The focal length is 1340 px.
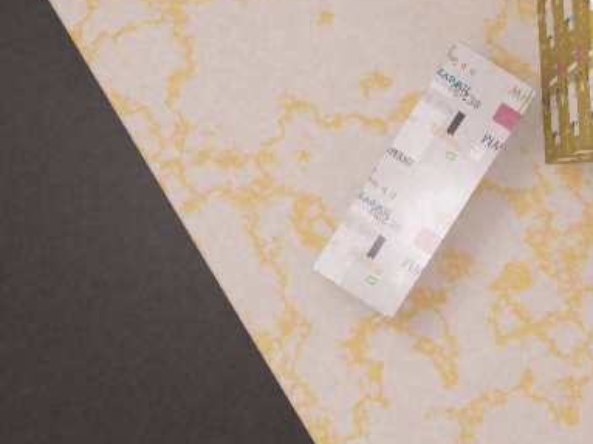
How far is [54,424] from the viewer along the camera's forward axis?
5.816 feet

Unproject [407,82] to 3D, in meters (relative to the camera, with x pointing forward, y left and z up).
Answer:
(1.087, -0.091, 0.114)

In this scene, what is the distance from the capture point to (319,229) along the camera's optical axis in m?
1.085

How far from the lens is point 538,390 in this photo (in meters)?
1.079

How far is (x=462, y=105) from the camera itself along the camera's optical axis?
1019 mm

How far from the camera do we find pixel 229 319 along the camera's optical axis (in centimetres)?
177.3

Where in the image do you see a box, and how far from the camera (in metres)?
(425, 180), 1.018 metres

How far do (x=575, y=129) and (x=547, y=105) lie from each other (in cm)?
11.2

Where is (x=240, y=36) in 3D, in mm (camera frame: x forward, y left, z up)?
(1090, 45, 151)

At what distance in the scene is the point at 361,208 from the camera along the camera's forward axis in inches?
40.08

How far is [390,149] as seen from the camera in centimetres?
101.9

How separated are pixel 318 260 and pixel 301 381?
11.9cm

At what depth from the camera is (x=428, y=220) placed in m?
1.017
